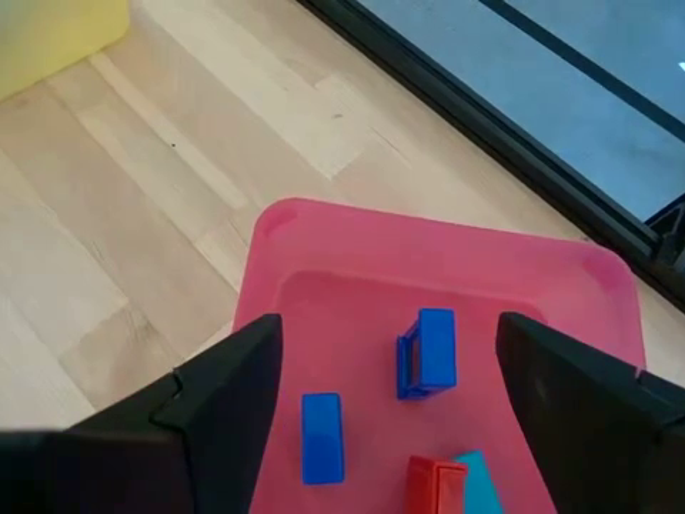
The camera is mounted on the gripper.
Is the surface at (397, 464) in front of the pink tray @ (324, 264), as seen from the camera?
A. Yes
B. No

A.

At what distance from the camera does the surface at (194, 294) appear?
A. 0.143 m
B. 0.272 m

B.

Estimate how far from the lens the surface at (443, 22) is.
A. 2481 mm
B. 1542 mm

B.

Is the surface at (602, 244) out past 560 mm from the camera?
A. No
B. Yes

A.

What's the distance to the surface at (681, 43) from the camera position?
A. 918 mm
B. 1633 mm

B.

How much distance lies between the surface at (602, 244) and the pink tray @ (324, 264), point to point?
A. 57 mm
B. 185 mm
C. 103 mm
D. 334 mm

B.

